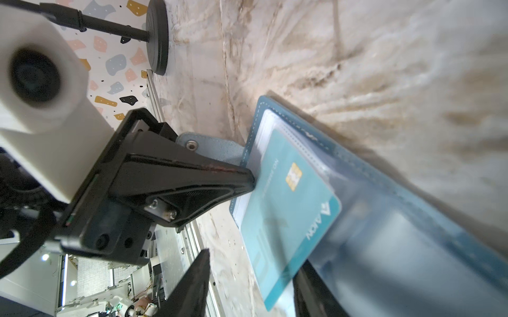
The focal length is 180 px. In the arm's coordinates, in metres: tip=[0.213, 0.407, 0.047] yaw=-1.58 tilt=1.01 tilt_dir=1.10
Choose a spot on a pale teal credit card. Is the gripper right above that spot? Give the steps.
Pale teal credit card: at (277, 219)
Where the gripper would land: (267, 251)
Offset right in the image: about 0.007 m
Offset up in the image: about 0.020 m
Image right, in the arm's axes = (cos(yaw), sin(yaw)) = (cos(-1.58), sin(-1.58)) = (-0.009, -1.000)
Image up, in the arm's axes = (-sin(yaw), cos(yaw)) = (1.000, -0.009)
Move = offset right * image right + offset up * image up = 0.007 * (-0.009, -1.000) + 0.020 * (1.000, -0.009) = (0.020, -0.007) m
Goal = tip + move = (0.213, 0.407) + (0.020, -0.007) = (0.233, 0.400) m
Length of the move = sqrt(0.020^2 + (-0.007)^2) = 0.021 m
Lined up (within 0.02 m)? 0.021 >= 0.02, so no
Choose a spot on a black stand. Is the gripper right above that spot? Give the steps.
Black stand: at (158, 36)
Where the gripper would land: (267, 251)
Offset right in the image: about -0.258 m
Offset up in the image: about 0.217 m
Image right, in the arm's axes = (cos(yaw), sin(yaw)) = (cos(-1.58), sin(-1.58)) = (-0.009, -1.000)
Image up, in the arm's axes = (-sin(yaw), cos(yaw)) = (1.000, -0.009)
Move = offset right * image right + offset up * image up = -0.258 * (-0.009, -1.000) + 0.217 * (1.000, -0.009) = (0.219, 0.256) m
Goal = tip + move = (0.213, 0.407) + (0.219, 0.256) = (0.432, 0.663) m
Length of the move = sqrt(0.219^2 + 0.256^2) = 0.337 m
Lined up (within 0.02 m)? 0.337 >= 0.02, so no
